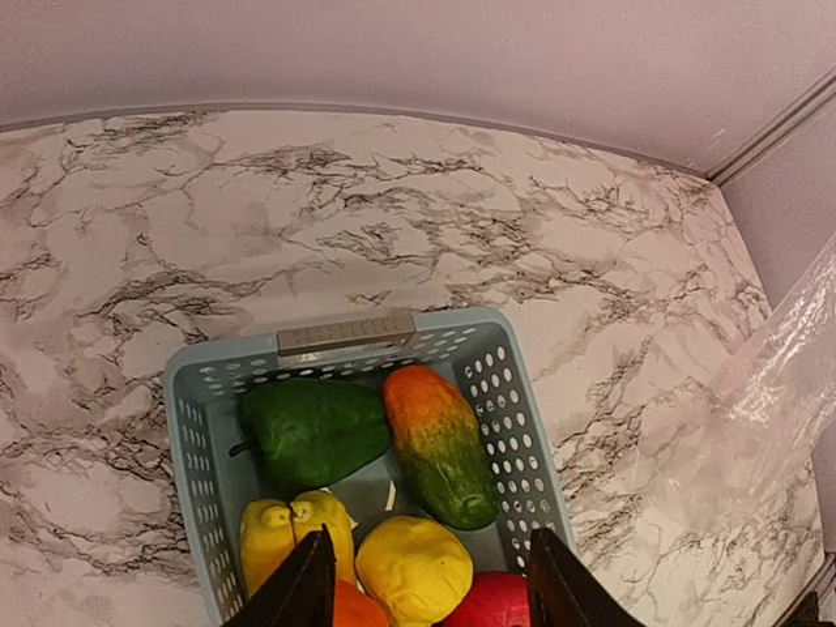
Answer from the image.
> If y increases upward from the bottom of the image, is the y of the yellow lemon-like fruit located at x=413, y=564 minus the y of the orange-green fruit located at x=442, y=457 negative or positive?
Negative
> In a Cartesian frame with y pointing up over the image, would subtracting the y of the yellow lemon-like fruit located at x=413, y=564 from the y of the orange-green fruit located at x=442, y=457 give a negative or positive number?
Positive
